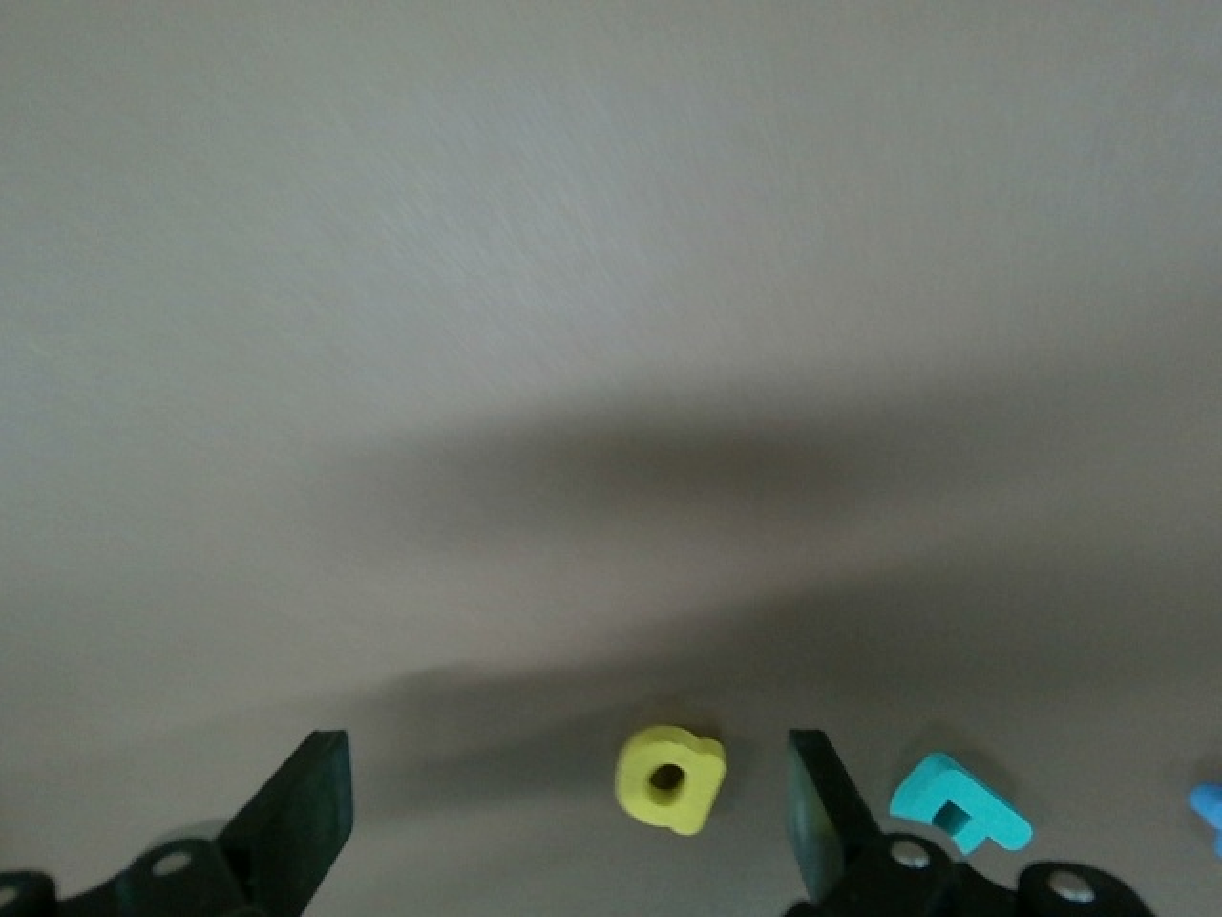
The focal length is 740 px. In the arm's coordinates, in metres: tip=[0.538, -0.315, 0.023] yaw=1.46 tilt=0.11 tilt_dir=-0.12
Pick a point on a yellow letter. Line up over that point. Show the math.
Yellow letter: pixel (669, 776)
Spot straight below the gripper: (577, 681)
Gap right in the picture ~ 0.023 m
Gap up in the picture ~ -0.028 m
Picture right, in the arm's axes = (cos(yaw), sin(yaw)) = (cos(1.46), sin(1.46)) = (0.111, 0.994)
Picture up, in the arm's axes = (-sin(yaw), cos(yaw)) = (-0.994, 0.111)
Move = gap right * picture right + gap up * picture up = 0.023 * (0.111, 0.994) + (-0.028) * (-0.994, 0.111) = (0.030, 0.020) m
Target = tip + move = (0.538, -0.315) + (0.030, 0.020) = (0.568, -0.295) m
Distance to move = sqrt(0.030**2 + 0.020**2) = 0.036 m
Already lined up (within 0.02 m)? 0.036 >= 0.02, so no
